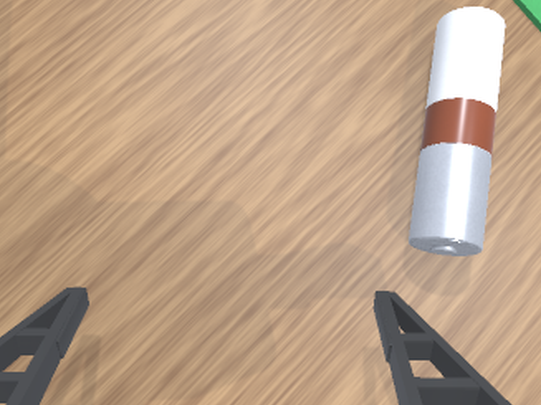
> What distance separates the battery located at x=459, y=134 from the camera?
a: 0.073 meters
b: 0.038 meters
c: 0.265 meters
d: 0.139 meters
d
> What distance separates the point at x=535, y=334 from the camera?
a: 0.080 meters
b: 0.144 meters
b
> What distance separates the point at x=469, y=235 from the camera?
a: 0.132 meters
b: 0.063 meters
a
> What distance separates the point at x=330, y=225 from the camera?
a: 0.072 meters
b: 0.313 meters
c: 0.035 meters
d: 0.150 meters
d
> What distance separates the point at x=404, y=78 from the camera?
a: 0.163 meters
b: 0.231 meters
a
> What distance separates the point at x=201, y=20 from the camera?
a: 0.165 meters
b: 0.109 meters
a
> From this vantage point, how far off is the point at x=397, y=181?
a: 0.071 meters
b: 0.154 meters
b
